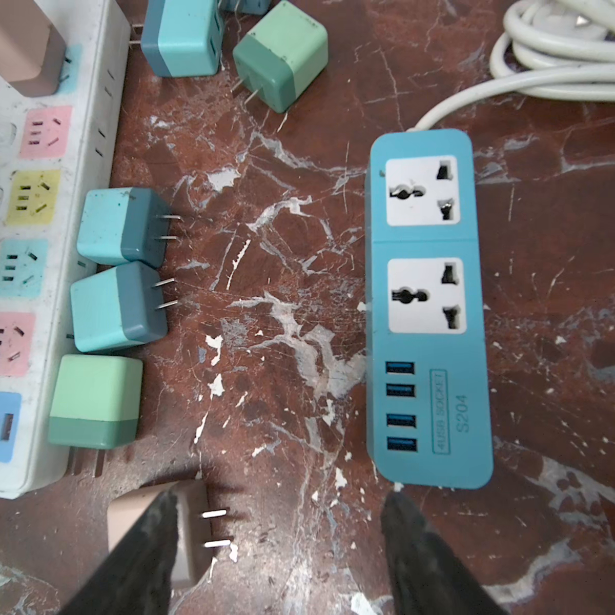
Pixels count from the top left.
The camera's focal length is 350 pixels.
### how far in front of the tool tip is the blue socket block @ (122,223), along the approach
Around 14.1 centimetres to go.

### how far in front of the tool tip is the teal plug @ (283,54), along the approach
Around 18.4 centimetres to go.

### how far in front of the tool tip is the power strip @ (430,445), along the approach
Around 4.9 centimetres to go.

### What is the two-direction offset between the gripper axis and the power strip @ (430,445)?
Shift 6.6 centimetres right and 2.9 centimetres down.

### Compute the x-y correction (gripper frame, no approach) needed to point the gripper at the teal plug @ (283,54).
Shift 0.2 centimetres right and 12.3 centimetres up.

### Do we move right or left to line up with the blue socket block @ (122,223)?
Pretty sure it's left.

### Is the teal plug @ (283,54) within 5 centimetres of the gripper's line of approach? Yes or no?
no

